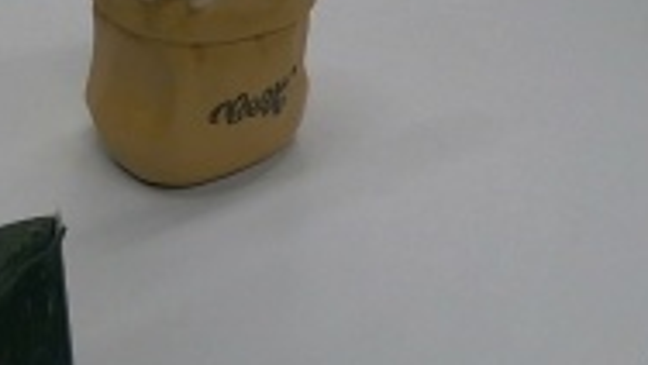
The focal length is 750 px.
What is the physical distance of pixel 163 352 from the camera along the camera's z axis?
8.64 inches

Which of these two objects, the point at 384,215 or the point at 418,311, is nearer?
the point at 418,311

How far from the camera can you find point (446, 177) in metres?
0.30

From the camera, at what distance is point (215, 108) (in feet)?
0.85

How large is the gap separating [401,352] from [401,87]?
157 millimetres

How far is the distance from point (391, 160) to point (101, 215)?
0.12 m

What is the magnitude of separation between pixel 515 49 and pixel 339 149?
0.14 m

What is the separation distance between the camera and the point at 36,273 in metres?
0.09

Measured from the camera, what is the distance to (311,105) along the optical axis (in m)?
0.34

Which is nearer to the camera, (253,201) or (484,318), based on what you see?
(484,318)

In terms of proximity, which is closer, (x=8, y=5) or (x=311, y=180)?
(x=311, y=180)

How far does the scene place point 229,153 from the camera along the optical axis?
0.899 ft

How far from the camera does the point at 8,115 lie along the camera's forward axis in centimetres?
30.5

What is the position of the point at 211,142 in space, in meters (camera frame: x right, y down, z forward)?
(-0.040, -0.014, 0.267)

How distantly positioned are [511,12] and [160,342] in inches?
11.68

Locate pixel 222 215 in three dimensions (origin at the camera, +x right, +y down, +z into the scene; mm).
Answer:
(-37, 12, 271)

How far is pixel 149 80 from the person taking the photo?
0.25m

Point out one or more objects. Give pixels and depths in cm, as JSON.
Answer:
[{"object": "tan bear cup", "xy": [194, 60], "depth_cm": 24.7}]
